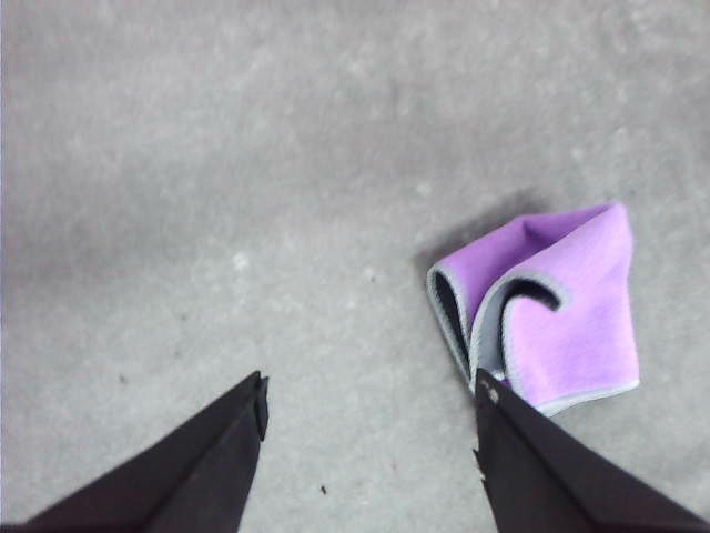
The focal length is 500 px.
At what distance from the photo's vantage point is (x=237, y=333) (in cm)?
28.7

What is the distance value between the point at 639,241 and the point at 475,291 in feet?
0.537

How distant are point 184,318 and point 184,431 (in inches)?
7.74

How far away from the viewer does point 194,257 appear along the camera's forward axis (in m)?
0.285

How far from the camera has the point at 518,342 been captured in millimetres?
328

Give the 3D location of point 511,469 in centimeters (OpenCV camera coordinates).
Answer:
(2.7, 3.9, 9.7)

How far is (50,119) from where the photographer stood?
27.0 centimetres

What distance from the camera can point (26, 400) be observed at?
0.827 ft

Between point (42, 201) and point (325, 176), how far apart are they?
0.153m

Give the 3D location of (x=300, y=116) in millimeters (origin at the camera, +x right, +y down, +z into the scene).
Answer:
(-43, -93, 313)

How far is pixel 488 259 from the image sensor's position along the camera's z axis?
315 mm

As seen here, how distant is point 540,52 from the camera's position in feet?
1.233

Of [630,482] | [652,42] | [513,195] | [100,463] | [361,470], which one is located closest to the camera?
[630,482]

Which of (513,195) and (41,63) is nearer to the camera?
(41,63)

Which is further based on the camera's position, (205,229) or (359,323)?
(359,323)

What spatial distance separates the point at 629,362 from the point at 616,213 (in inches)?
4.65

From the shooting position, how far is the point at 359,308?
31.1cm

